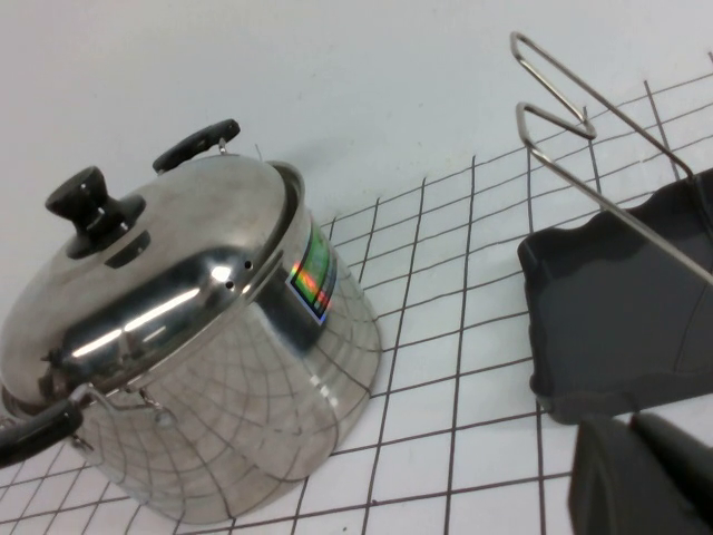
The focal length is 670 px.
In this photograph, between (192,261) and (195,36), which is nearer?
(192,261)

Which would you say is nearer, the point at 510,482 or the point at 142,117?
the point at 510,482

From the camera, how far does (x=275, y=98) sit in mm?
596

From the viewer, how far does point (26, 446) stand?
12.67 inches

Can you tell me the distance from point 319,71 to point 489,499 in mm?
382

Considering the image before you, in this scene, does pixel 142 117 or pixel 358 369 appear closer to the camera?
pixel 358 369

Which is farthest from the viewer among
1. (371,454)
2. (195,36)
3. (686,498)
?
(195,36)

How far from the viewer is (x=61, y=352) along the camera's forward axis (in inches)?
13.04

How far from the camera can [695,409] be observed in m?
0.32

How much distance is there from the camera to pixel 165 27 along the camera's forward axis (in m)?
0.56

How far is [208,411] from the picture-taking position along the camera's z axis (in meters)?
0.35

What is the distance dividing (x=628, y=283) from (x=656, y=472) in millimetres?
333

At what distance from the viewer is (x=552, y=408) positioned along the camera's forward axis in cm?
34.5

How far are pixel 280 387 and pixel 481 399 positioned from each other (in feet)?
0.39

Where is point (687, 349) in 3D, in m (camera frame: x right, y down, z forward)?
(0.172, 0.035, 0.352)

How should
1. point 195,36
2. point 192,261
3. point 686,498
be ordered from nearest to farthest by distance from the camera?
point 686,498, point 192,261, point 195,36

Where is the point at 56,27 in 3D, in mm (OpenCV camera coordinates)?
(-251, -215, 574)

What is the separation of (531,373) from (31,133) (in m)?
0.52

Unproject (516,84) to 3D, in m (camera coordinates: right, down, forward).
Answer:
(0.133, -0.162, 0.556)

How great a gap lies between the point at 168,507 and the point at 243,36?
0.37 metres

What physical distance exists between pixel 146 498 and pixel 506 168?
371 millimetres

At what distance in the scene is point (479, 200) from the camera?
55.0 centimetres

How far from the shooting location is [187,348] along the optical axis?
32.6 cm
